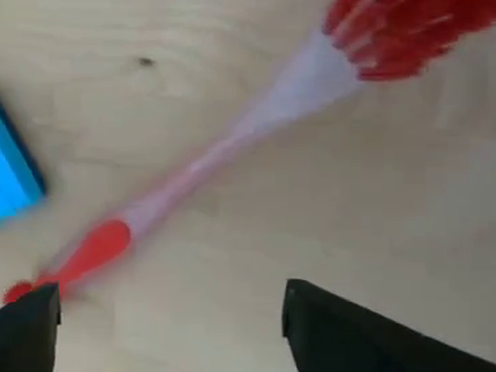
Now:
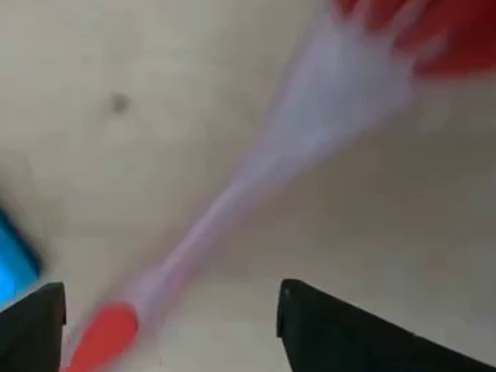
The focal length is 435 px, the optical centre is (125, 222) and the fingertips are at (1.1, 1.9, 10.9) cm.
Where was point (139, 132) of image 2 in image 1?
[156, 85]
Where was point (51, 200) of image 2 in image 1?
[67, 132]
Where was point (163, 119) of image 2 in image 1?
[178, 77]
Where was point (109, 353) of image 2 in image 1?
[100, 262]
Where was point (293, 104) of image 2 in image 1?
[282, 83]
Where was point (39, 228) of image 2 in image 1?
[49, 156]
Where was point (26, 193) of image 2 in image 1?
[44, 124]
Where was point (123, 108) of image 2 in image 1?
[146, 64]
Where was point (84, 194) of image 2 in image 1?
[99, 130]
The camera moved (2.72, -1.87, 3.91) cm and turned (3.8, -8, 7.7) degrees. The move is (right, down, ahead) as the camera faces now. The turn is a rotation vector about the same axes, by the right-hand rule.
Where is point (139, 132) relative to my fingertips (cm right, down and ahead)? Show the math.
In image 1: (156, 85)
Lens distortion: small
With the camera's turn undone = (156, 85) rotated by (-3.8, 8, -7.7) degrees = (200, 107)
Shift in x = 200 - 139 = 61 px
Pixels from centre = 200 - 125 = 75 px
Depth = (focal length * move right - pixels from centre * move ahead) / shift = (435 * 2.72 - 75 * 3.91) / 61 = (1183.2 - 293.25) / 61 = 889.95 / 61 = 14.6 cm
Right of the camera = (x - centre x) * depth / focal length = (139 - 125) * 14.6 / 435 = 0.5 cm
Down from the camera = (y - centre y) * depth / focal length = (132 - 222) * 14.6 / 435 = -3.0 cm
From the fingertips = (right, down, depth) - fingertips = (0.5, -3.0, 14.6) - (1.1, 1.9, 10.9) = (-0.6, -4.9, 3.7) cm
Between the fingers? no
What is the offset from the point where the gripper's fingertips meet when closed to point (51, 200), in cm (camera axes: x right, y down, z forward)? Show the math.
In image 1: (67, 132)
Lens distortion: small
With the camera's turn undone = (67, 132) rotated by (-3.8, 8, -7.7) degrees = (119, 167)
Shift in x = 119 - 51 = 68 px
Pixels from centre = 119 - 125 = -6 px
Depth = (focal length * move right - pixels from centre * move ahead) / shift = (435 * 2.72 - (-6) * 3.91) / 68 = (1183.2 - (-23.46)) / 68 = 1206.66 / 68 = 17.7 cm
Right of the camera = (x - centre x) * depth / focal length = (51 - 125) * 17.7 / 435 = -3.0 cm
Down from the camera = (y - centre y) * depth / focal length = (200 - 222) * 17.7 / 435 = -0.9 cm
From the fingertips = (right, down, depth) - fingertips = (-3.0, -0.9, 17.7) - (1.1, 1.9, 10.9) = (-4.1, -2.8, 6.8) cm
Between the fingers? no
